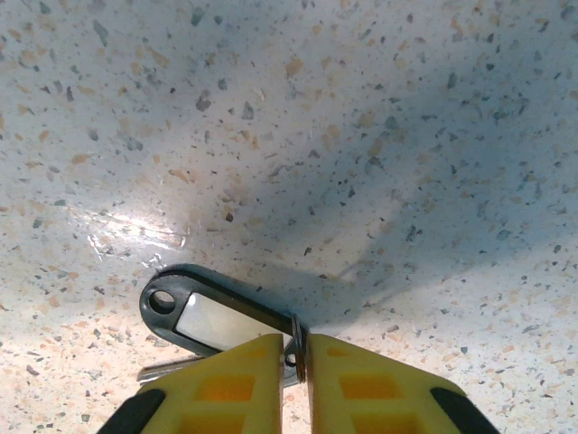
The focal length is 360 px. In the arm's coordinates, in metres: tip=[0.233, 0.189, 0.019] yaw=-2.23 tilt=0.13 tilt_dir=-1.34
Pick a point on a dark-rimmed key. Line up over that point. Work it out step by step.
Dark-rimmed key: pixel (209, 316)
Going straight down, the gripper lands at: (293, 337)
Gap right in the picture ≈ -0.023 m
Gap up in the picture ≈ 0.007 m
Picture right, in the arm's axes = (cos(yaw), sin(yaw)) = (cos(-2.23), sin(-2.23)) = (-0.612, -0.790)
Picture up, in the arm's axes = (-sin(yaw), cos(yaw)) = (0.790, -0.612)
Move = gap right × picture right + gap up × picture up = -0.023 × (-0.612, -0.790) + 0.007 × (0.790, -0.612) = (0.020, 0.014) m
Target = tip + move = (0.233, 0.189) + (0.020, 0.014) = (0.253, 0.203) m
Length of the move = √(0.020² + 0.014²) = 0.024 m
Already lined up (within 0.02 m)? 0.024 ≥ 0.02, so no
